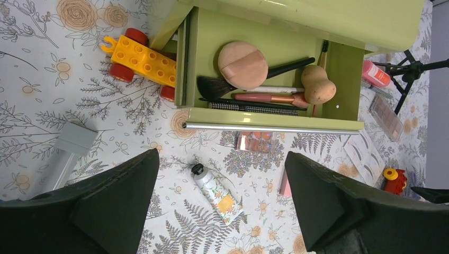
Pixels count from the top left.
Q: If the photo is rotated 90 degrees clockwise, which ends up farther left: the cream tube or the orange toy car?
A: the orange toy car B: the cream tube
A: B: the cream tube
Q: Should an alarm that triggers when the orange toy car is right of the gripper in the camera view stay silent?
A: no B: yes
A: B: yes
Q: After a quarter turn clockwise, is the cream tube above or below the egg-shaped sponge?
A: below B: above
A: B: above
Q: Reading the image from its top edge downward, does the orange toy car come before the cream tube?
A: yes B: no
A: A: yes
Q: Would a person facing the camera need to reach to their left to get the egg-shaped sponge?
A: no B: yes
A: B: yes
Q: Suppose the orange toy car gets towed away from the cream tube. Which side of the orange toy car is at the front, left or right?
A: right B: left
A: B: left
